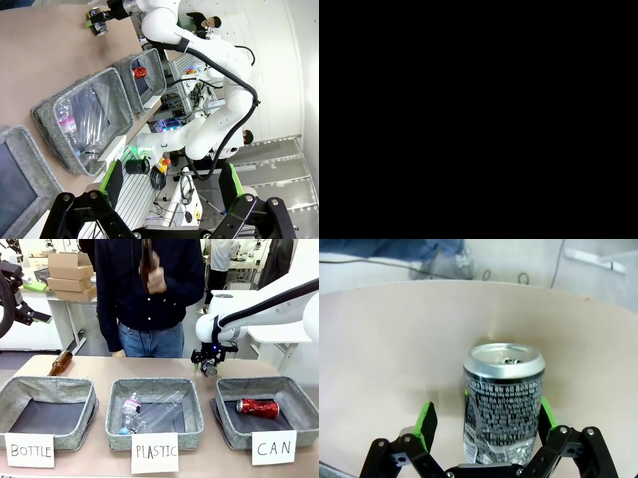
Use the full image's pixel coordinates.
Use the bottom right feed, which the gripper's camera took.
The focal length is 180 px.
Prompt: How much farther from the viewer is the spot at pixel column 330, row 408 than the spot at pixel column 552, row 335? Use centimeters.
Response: 3.8cm

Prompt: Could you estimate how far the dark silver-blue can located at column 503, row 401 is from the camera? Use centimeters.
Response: 9.5cm

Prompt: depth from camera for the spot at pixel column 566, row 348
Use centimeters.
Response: 13.3cm

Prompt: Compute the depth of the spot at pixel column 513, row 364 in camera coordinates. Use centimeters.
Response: 9.6cm

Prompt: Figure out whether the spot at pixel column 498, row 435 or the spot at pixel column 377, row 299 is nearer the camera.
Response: The spot at pixel column 498, row 435

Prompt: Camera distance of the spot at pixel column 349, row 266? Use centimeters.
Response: 79.7cm

